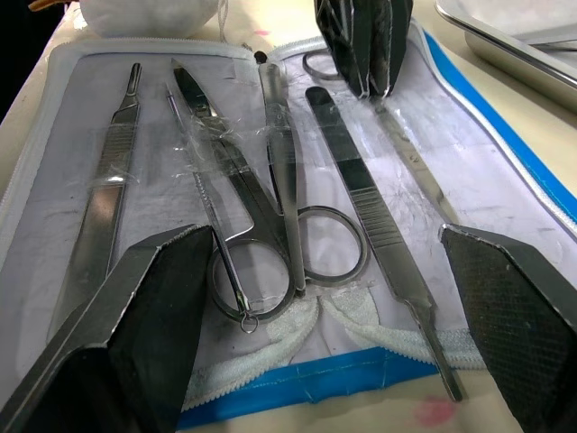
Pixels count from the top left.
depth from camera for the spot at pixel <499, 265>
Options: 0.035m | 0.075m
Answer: 0.075m
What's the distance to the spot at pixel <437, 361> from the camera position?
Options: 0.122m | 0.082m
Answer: 0.082m
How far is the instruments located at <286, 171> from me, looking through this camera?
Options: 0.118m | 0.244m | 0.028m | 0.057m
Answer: 0.118m
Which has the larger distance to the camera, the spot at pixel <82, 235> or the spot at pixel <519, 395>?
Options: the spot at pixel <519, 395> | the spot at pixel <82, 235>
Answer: the spot at pixel <82, 235>
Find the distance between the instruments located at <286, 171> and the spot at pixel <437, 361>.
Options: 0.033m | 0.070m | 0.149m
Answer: 0.070m
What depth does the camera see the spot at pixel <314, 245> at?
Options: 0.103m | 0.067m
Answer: 0.103m
